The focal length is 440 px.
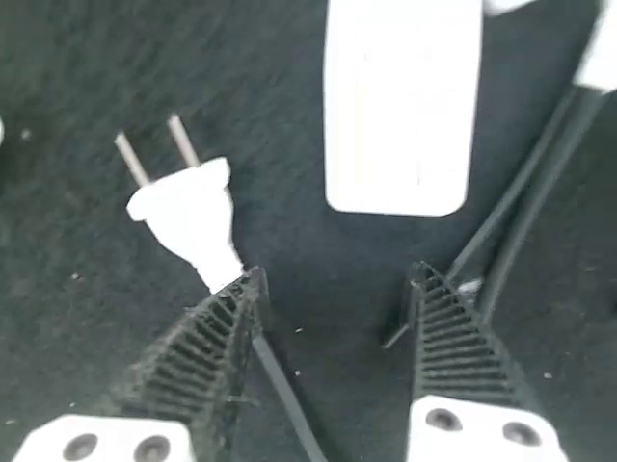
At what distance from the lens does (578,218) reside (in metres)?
0.130

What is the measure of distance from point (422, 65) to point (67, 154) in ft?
0.285

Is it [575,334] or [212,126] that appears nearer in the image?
[212,126]

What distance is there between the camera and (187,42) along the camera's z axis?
0.338ft

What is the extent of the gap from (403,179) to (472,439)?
53 mm

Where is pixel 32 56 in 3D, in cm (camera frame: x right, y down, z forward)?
(-6.2, -3.9, 10.1)

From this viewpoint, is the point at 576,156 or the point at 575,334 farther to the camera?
the point at 575,334

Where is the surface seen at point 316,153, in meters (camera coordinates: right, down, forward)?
(0.003, -0.019, 0.115)

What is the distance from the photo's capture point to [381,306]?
0.134 m

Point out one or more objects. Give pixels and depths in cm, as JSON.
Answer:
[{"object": "plug", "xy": [184, 206], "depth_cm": 11.5}, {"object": "socket", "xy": [404, 107], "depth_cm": 9.5}]

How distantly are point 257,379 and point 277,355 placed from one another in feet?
0.036

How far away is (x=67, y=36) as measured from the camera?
10.0 centimetres

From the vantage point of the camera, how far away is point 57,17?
0.099 meters

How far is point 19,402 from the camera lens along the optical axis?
13.3 centimetres

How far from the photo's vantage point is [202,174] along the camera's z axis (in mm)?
113

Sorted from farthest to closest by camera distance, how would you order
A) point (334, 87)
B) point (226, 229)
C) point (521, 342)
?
point (521, 342)
point (226, 229)
point (334, 87)

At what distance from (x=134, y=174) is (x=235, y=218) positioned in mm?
28

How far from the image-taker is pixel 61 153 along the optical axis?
0.358 ft
